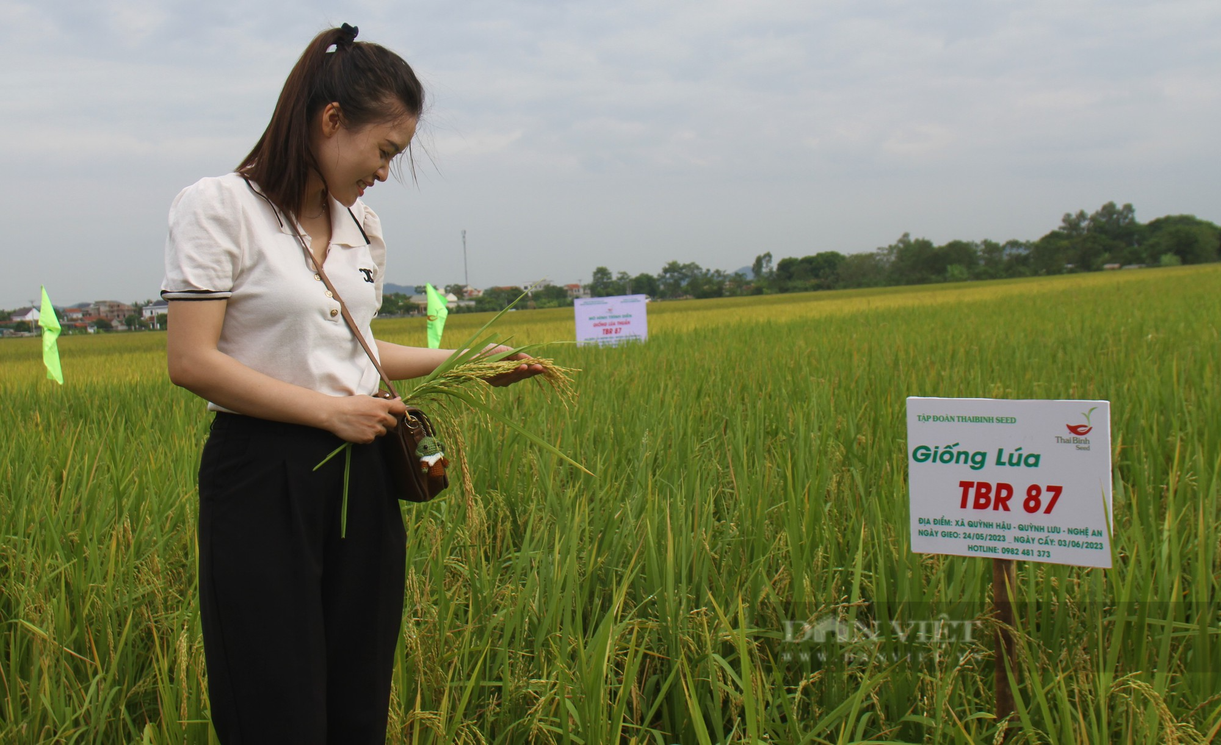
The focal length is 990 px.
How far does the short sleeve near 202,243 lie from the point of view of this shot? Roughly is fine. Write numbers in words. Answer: one hundred fifty-one centimetres
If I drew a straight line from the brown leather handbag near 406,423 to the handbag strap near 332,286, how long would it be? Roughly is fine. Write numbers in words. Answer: twenty-six centimetres
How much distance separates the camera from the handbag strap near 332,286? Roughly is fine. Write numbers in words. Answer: one hundred sixty-five centimetres
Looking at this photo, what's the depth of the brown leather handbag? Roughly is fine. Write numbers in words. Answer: one hundred sixty-five centimetres
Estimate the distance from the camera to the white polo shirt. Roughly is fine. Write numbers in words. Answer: one hundred fifty-seven centimetres
